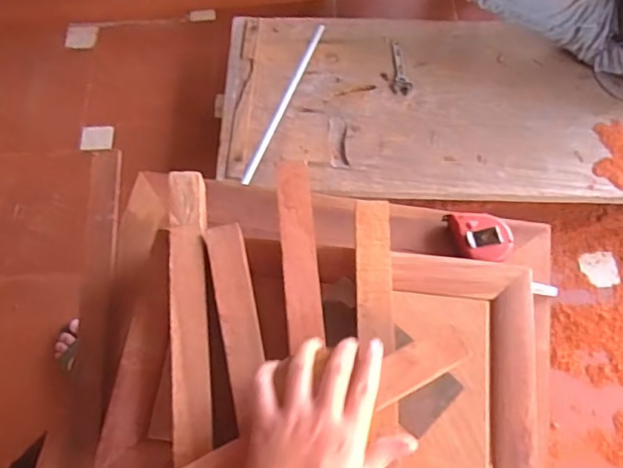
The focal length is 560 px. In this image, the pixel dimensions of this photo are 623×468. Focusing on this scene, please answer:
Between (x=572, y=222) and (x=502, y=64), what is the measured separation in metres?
0.365

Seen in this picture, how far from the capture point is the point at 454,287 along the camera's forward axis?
52.8 cm

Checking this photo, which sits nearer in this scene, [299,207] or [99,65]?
[299,207]

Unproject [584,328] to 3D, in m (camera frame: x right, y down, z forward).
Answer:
(0.514, 0.178, 1.060)

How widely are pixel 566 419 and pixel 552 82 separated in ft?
2.198

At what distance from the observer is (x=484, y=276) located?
538mm

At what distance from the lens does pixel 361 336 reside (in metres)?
0.485

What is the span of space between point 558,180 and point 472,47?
1.151 feet

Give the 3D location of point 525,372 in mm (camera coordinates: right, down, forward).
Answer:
(191, 123, 501)

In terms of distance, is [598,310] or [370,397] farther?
[598,310]

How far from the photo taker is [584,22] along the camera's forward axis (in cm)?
107.5

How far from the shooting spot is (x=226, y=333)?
49.4 centimetres

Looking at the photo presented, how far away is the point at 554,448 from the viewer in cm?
99.0

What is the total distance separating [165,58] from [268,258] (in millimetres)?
992

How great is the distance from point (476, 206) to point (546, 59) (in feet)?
1.124

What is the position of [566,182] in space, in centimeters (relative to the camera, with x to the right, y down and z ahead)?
(48.3, -9.8, 106.7)

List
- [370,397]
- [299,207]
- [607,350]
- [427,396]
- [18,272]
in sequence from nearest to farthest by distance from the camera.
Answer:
1. [370,397]
2. [427,396]
3. [299,207]
4. [607,350]
5. [18,272]

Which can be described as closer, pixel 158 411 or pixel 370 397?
pixel 370 397

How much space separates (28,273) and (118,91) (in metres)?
0.484

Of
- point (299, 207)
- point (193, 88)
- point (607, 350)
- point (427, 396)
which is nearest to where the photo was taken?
point (427, 396)

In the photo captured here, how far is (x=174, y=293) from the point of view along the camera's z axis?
20.37 inches

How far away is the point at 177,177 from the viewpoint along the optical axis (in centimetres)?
56.9

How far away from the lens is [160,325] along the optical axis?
520 mm
